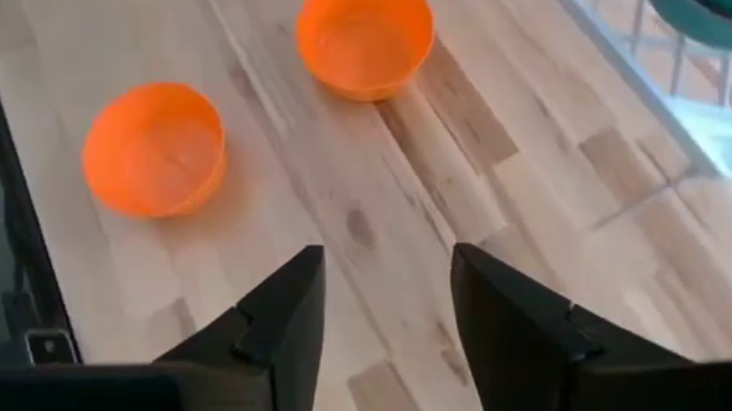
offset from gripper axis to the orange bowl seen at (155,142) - left 7.5 inches / down 2.5 inches
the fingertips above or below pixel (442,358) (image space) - above
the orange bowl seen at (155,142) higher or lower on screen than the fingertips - higher
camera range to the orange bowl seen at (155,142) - 17.3 inches
